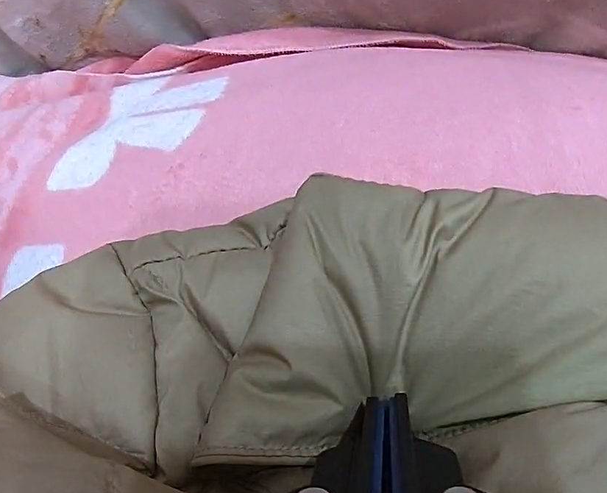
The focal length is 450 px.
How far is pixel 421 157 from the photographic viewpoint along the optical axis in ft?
0.678

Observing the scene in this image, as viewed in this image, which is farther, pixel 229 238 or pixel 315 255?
pixel 229 238

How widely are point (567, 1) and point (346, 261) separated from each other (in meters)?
0.215

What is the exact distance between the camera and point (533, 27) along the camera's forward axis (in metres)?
0.226

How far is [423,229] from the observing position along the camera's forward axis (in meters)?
0.125

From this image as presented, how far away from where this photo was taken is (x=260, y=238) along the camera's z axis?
0.156 meters

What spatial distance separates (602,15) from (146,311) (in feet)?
0.926

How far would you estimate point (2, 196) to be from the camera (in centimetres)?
24.6

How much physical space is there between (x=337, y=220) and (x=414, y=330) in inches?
1.51

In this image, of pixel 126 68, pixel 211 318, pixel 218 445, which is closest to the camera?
pixel 218 445

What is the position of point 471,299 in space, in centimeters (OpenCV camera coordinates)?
(4.4, 1.4, 11.3)

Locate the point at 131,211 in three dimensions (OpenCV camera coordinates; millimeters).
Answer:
(-90, -19, 225)

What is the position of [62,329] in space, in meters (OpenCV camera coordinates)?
(-0.086, 0.026, 0.141)

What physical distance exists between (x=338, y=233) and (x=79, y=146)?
8.66 inches

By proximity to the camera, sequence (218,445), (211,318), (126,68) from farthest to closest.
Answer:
(126,68) > (211,318) > (218,445)

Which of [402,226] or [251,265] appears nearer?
[402,226]

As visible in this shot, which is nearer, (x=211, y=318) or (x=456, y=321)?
(x=456, y=321)

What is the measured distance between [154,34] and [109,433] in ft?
0.883

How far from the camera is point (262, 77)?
261 mm

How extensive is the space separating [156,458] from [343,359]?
6.5 cm

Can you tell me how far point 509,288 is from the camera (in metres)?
0.111

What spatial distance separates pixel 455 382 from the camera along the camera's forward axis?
11.0 cm

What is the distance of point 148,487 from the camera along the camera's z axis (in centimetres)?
10.4
